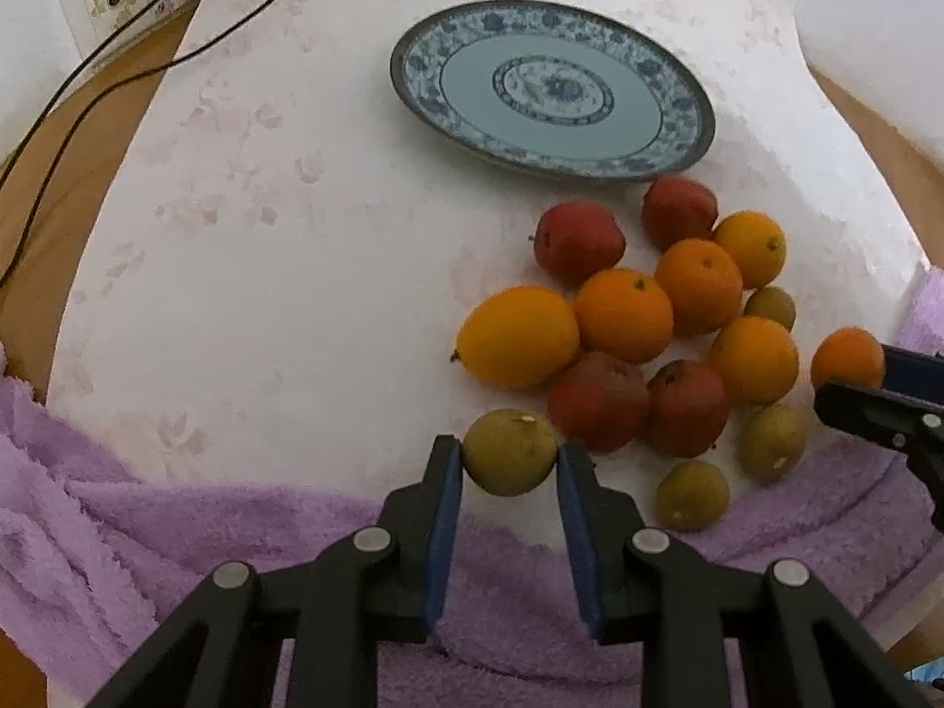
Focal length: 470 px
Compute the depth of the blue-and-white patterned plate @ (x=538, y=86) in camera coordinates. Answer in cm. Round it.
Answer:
23 cm
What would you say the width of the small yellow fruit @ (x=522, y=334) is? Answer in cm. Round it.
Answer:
3 cm
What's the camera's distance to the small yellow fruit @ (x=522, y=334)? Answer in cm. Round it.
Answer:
14 cm
